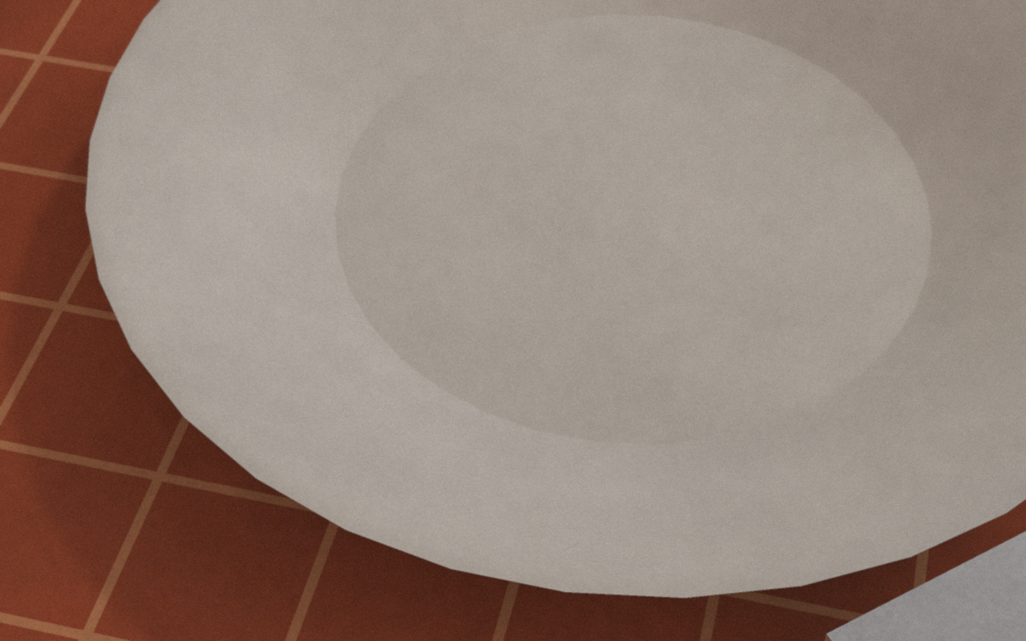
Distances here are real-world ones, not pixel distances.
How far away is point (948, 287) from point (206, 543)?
14.1cm

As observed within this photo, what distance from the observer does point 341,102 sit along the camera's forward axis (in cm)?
35.4

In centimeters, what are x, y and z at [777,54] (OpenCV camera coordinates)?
(5.5, -5.6, 36.6)

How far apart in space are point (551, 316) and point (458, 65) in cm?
7.1

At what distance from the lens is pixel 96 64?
1.220ft

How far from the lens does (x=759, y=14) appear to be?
0.37 metres

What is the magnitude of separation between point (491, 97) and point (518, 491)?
10.4cm

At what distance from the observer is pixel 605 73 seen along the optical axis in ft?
1.19

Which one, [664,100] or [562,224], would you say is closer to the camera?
[562,224]

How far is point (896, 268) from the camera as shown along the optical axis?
12.85 inches

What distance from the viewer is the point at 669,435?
0.990 ft

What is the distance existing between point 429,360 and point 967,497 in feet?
0.32

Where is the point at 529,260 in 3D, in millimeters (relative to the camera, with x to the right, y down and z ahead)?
(3, -11, 329)

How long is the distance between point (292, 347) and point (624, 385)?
5.9 cm

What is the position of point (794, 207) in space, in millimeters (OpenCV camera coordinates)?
(54, -22, 337)

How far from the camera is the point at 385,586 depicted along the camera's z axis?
28.7 cm

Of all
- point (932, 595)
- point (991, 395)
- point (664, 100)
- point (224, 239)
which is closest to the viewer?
point (932, 595)

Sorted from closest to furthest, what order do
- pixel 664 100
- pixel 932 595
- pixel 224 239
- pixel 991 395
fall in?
pixel 932 595, pixel 991 395, pixel 224 239, pixel 664 100

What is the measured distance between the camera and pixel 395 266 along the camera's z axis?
1.076 ft

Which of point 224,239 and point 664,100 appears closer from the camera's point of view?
point 224,239

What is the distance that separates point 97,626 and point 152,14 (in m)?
0.13

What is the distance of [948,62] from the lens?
354 millimetres
